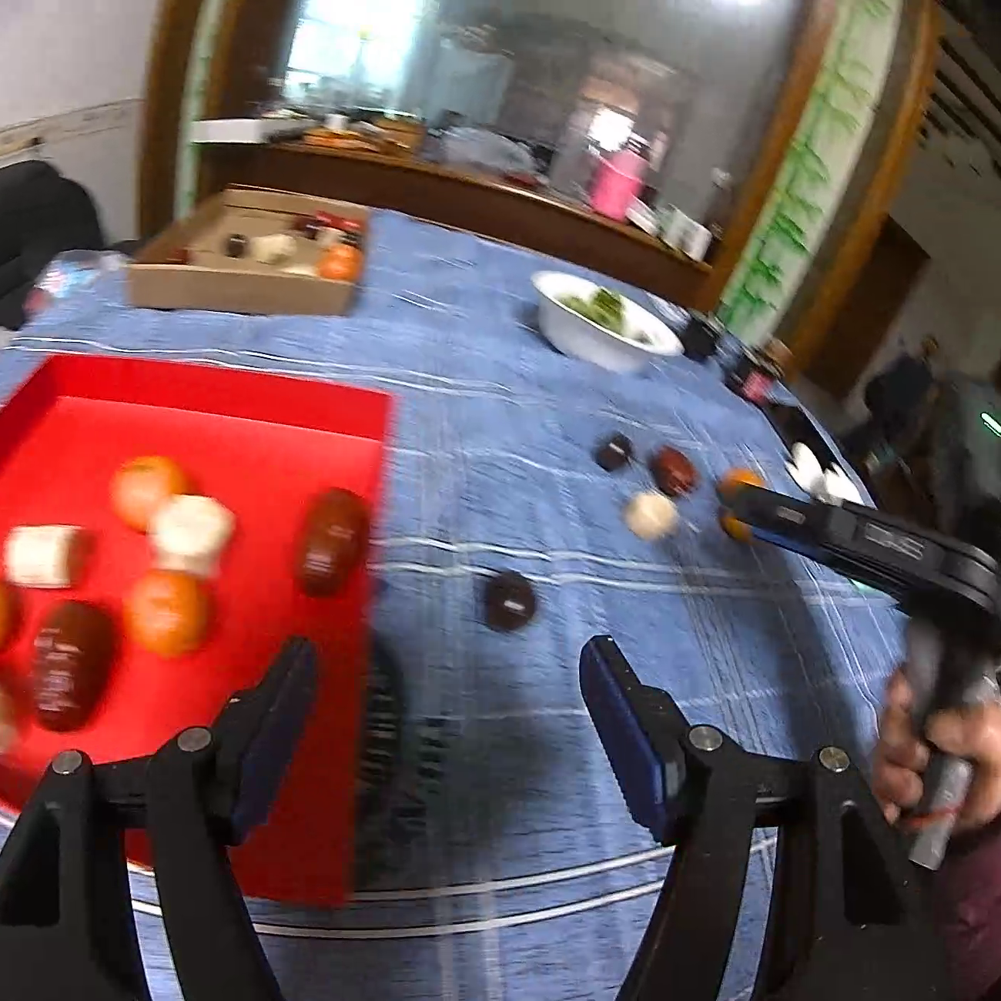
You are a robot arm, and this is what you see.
Q1. If I'm looking through this camera, how far away is the red box?
A1. About 246 mm

Q2. Does the small dark round fruit near (510,603) measure less than 50 mm from side to side?
A2. Yes

Q3. In this picture, how far from the camera is the pink bottle?
A3. About 660 mm

Q4. Now find how far the red box near (262,443) is from the blue plaid cloth near (519,881).
A4. About 243 mm

